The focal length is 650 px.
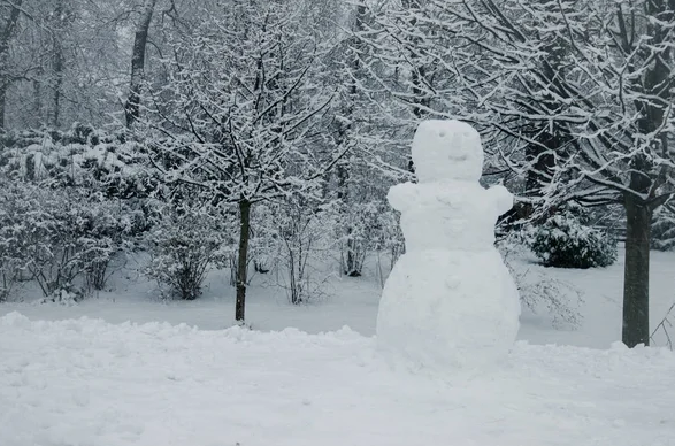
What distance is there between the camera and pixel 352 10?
1496cm

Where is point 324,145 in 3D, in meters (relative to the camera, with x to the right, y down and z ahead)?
(-0.28, -1.70, 14.19)

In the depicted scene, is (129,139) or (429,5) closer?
(429,5)

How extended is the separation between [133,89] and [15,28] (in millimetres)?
2770

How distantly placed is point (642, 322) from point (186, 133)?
27.5 ft

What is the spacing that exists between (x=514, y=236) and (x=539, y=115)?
3.20 meters

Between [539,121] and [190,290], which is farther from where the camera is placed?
[190,290]

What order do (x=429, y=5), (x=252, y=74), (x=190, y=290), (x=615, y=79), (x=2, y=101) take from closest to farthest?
(x=615, y=79) < (x=429, y=5) < (x=252, y=74) < (x=190, y=290) < (x=2, y=101)

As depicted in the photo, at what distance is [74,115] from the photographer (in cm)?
1693

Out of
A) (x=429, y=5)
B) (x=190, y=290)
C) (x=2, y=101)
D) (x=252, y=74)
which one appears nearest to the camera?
(x=429, y=5)

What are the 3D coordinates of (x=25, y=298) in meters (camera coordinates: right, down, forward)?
(-5.59, 1.35, 11.59)

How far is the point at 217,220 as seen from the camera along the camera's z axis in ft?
39.3

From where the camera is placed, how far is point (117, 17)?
49.0ft

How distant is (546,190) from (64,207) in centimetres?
858

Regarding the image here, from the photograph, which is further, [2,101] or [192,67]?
[2,101]

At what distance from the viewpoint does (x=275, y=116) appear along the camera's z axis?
32.2ft

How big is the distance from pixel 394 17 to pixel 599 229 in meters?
7.61

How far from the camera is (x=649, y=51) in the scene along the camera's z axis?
6980 mm

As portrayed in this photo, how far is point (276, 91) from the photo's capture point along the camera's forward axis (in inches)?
392

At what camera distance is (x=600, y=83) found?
598cm

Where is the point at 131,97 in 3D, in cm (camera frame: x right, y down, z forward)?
(-454, -278, 1426)

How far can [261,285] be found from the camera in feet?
41.2

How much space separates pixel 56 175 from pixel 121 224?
1644mm
